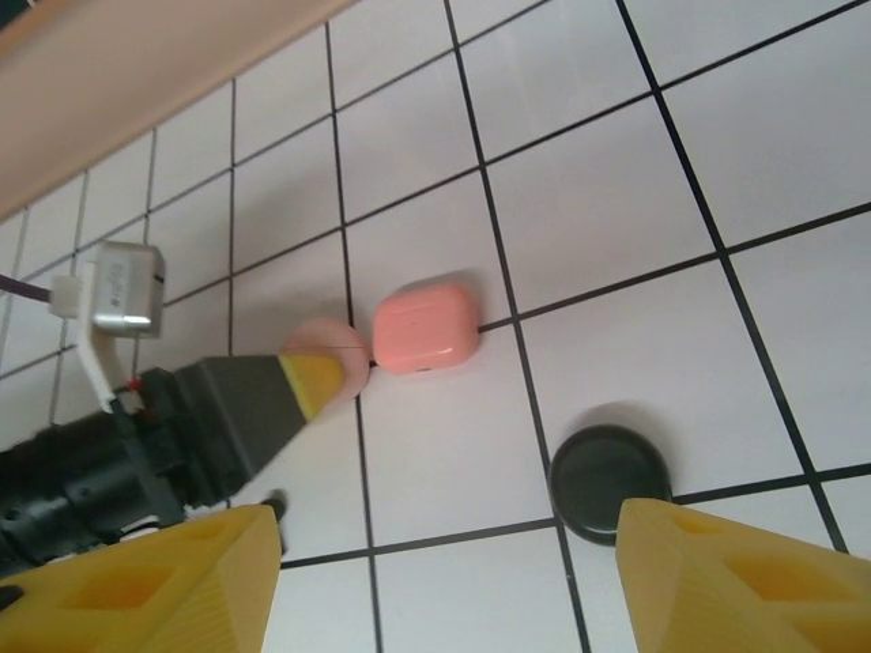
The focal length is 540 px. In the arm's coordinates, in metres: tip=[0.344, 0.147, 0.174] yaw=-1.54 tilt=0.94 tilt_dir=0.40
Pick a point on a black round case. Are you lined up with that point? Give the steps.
Black round case: at (610, 483)
Going straight down, the gripper lands at: (620, 540)
Error right in the picture ≈ 0.002 m
Error up in the picture ≈ 0.022 m
Picture right, in the arm's axes = (cos(yaw), sin(yaw)) = (cos(-1.54), sin(-1.54)) = (0.031, -1.000)
Picture up, in the arm's axes = (-sin(yaw), cos(yaw)) = (1.000, 0.031)
Move = error right * picture right + error up * picture up = 0.002 * (0.031, -1.000) + 0.022 * (1.000, 0.031) = (0.022, -0.001) m
Target = tip + move = (0.344, 0.147) + (0.022, -0.001) = (0.366, 0.146) m
Length of the move = sqrt(0.022^2 + (-0.001)^2) = 0.022 m
Lined up (within 0.02 m)? 0.022 >= 0.02, so no
